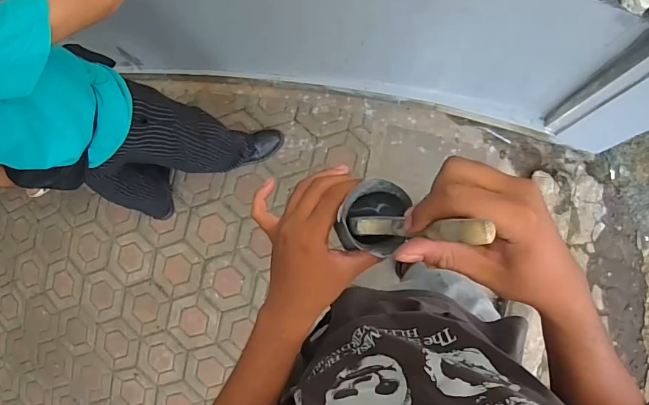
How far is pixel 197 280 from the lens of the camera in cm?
152.7

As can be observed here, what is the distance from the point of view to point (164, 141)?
37.20 inches

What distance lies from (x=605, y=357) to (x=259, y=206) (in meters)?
0.346

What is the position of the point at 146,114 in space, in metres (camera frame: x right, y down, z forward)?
(-0.357, -0.187, 0.857)

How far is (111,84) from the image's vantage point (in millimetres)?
750

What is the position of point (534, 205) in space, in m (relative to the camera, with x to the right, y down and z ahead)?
(0.126, -0.001, 0.252)

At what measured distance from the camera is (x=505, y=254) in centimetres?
26.4

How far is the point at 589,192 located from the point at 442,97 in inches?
26.63

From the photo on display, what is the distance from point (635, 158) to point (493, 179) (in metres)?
1.698

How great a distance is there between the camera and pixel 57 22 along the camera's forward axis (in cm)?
49.1

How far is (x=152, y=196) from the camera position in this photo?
1.423 meters

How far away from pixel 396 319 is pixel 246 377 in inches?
6.96

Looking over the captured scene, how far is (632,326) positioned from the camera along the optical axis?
145.2cm

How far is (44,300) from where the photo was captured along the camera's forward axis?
149.2 centimetres

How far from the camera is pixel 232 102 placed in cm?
158.8

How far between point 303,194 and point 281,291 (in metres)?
0.091

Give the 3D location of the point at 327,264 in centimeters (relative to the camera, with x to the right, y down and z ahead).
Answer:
(0.3, 5.5, 40.4)
